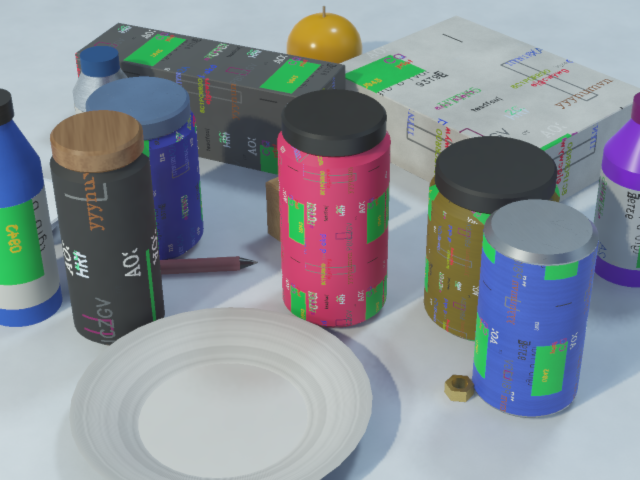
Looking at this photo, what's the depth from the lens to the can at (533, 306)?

70.2 cm

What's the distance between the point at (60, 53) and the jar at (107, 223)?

48.5 cm

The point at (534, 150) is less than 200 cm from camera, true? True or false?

true

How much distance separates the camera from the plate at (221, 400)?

76.4 cm

